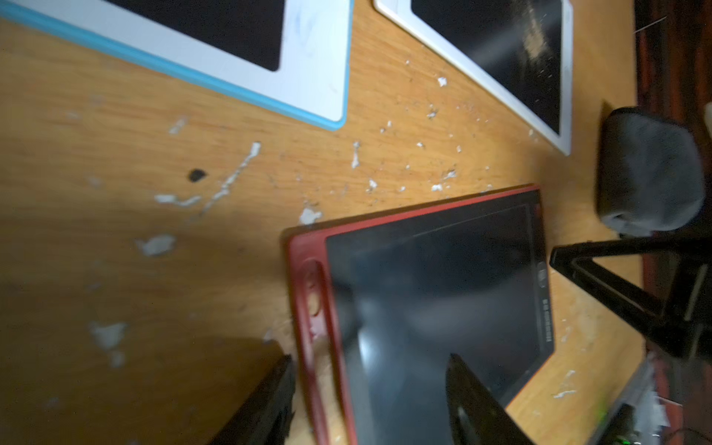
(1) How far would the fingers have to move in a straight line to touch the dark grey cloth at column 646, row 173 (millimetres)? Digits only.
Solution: 417
